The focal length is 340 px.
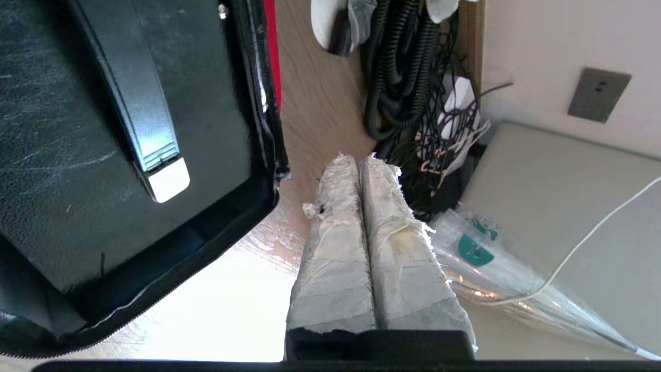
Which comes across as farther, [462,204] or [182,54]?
[462,204]

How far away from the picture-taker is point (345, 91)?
1.948 feet

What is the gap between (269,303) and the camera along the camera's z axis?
2.209 feet

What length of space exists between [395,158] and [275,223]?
0.389m

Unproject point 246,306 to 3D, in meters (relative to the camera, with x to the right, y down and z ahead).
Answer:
(-0.149, 0.216, 0.617)

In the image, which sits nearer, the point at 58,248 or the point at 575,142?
the point at 58,248

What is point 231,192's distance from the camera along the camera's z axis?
279 millimetres

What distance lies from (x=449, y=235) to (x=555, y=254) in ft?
1.028

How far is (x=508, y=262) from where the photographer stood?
750 millimetres

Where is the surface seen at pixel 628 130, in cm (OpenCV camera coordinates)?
(73.9, -13.8, 84.5)

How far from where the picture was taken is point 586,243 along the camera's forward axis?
2.759ft

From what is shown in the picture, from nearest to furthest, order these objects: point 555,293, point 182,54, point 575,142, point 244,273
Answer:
point 182,54, point 244,273, point 555,293, point 575,142

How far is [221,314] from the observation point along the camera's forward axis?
0.568 m

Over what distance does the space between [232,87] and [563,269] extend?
91.2cm

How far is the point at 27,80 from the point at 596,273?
40.93 inches

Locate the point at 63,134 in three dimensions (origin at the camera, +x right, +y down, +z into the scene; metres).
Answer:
(-0.131, -0.025, 0.168)

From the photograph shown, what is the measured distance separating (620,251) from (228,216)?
95.1 centimetres

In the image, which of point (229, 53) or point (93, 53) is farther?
point (229, 53)

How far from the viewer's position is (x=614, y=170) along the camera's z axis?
88.7cm

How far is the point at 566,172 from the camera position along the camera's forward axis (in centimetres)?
92.6

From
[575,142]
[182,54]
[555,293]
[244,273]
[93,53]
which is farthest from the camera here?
[575,142]

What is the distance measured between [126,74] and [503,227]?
0.957m

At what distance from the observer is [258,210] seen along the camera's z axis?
28.9cm
